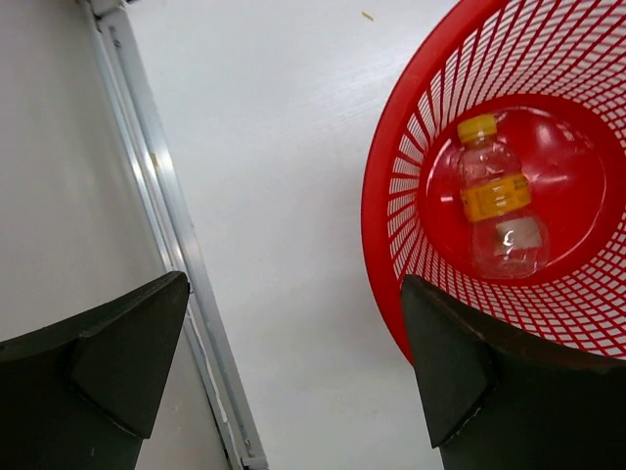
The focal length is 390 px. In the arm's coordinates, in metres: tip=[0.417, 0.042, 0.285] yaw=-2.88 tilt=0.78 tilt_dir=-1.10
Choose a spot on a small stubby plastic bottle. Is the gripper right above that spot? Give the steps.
Small stubby plastic bottle: pixel (510, 235)
Where the gripper would land: (353, 222)
Error right in the picture ≈ 0.144 m
Error up in the picture ≈ -0.005 m
Picture right, in the arm's axes = (cos(yaw), sin(yaw)) = (cos(-2.88), sin(-2.88)) = (-0.966, -0.259)
Picture up, in the arm's axes = (-sin(yaw), cos(yaw)) = (0.259, -0.966)
Move = error right × picture right + error up × picture up = 0.144 × (-0.966, -0.259) + (-0.005) × (0.259, -0.966) = (-0.140, -0.032) m
Target = tip + move = (0.417, 0.042) + (-0.140, -0.032) = (0.277, 0.010) m
Distance to move = √((-0.140)² + (-0.032)²) = 0.144 m
Lined up (within 0.02 m)? 0.144 ≥ 0.02, so no
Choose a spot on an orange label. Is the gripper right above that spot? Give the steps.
Orange label: pixel (496, 198)
Where the gripper would land: (353, 222)
Error right in the picture ≈ 0.127 m
Error up in the picture ≈ 0.028 m
Picture right, in the arm's axes = (cos(yaw), sin(yaw)) = (cos(-2.88), sin(-2.88)) = (-0.966, -0.259)
Picture up, in the arm's axes = (-sin(yaw), cos(yaw)) = (0.259, -0.966)
Move = error right × picture right + error up × picture up = 0.127 × (-0.966, -0.259) + 0.028 × (0.259, -0.966) = (-0.115, -0.060) m
Target = tip + move = (0.417, 0.042) + (-0.115, -0.060) = (0.302, -0.018) m
Distance to move = √((-0.115)² + (-0.060)²) = 0.130 m
Lined up (within 0.02 m)? 0.130 ≥ 0.02, so no
